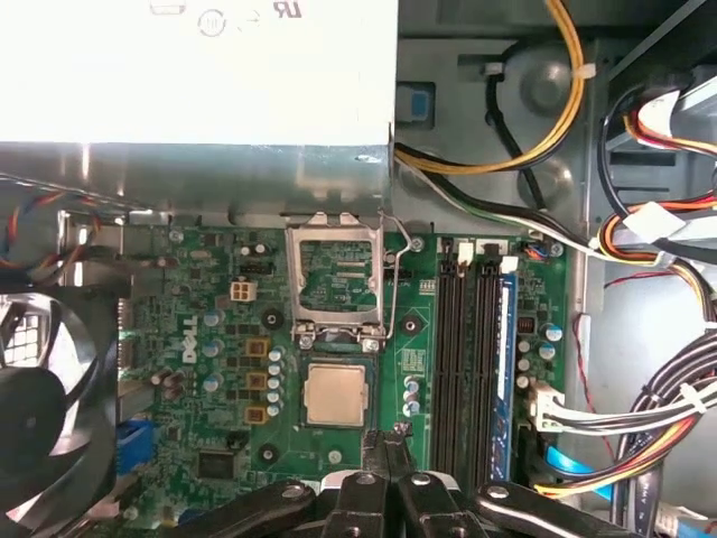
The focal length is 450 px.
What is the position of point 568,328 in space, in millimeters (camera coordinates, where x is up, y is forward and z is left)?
(-29, 239, -115)

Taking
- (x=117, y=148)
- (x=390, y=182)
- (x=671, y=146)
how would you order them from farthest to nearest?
(x=671, y=146) → (x=390, y=182) → (x=117, y=148)

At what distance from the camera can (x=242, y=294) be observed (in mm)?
235

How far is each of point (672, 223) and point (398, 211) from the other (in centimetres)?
13.0

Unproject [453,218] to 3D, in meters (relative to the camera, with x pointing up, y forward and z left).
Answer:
(0.031, 0.244, -0.053)

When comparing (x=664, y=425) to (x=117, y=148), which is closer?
(x=117, y=148)

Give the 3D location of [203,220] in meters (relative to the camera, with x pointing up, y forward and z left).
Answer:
(0.032, 0.256, 0.089)

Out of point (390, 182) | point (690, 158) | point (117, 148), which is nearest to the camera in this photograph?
point (117, 148)

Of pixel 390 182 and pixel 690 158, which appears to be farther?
pixel 690 158

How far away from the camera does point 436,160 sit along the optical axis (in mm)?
213

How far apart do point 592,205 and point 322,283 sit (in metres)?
0.15

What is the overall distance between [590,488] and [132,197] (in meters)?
0.24

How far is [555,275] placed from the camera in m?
0.23

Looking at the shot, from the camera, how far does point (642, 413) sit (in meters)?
0.18

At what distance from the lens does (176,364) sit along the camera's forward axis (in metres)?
0.25

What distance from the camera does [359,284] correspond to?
0.785 feet

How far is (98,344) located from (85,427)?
0.120 feet

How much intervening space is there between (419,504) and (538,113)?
8.64 inches

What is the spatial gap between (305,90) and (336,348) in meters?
0.16

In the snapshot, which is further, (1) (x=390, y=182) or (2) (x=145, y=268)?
(2) (x=145, y=268)

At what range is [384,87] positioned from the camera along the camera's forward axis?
0.10 meters

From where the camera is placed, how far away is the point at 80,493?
17.9cm

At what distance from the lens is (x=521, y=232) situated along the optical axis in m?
0.23
